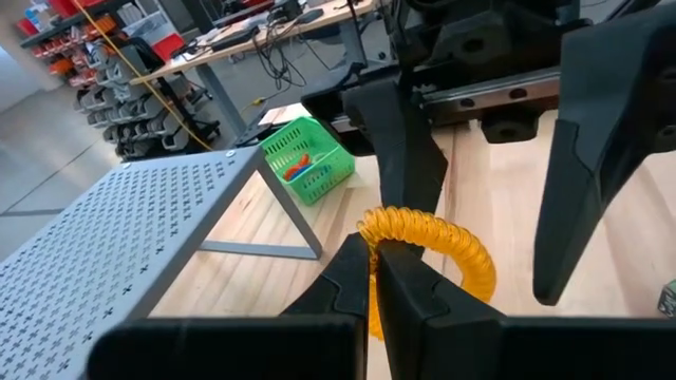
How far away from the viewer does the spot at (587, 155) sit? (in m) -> 0.094 m, roughly.
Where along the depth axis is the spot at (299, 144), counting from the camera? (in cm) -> Approximately 57.7 cm.
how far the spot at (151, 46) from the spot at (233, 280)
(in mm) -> It's about 2389 mm.
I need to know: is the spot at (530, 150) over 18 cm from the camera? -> yes
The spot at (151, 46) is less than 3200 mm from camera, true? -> yes
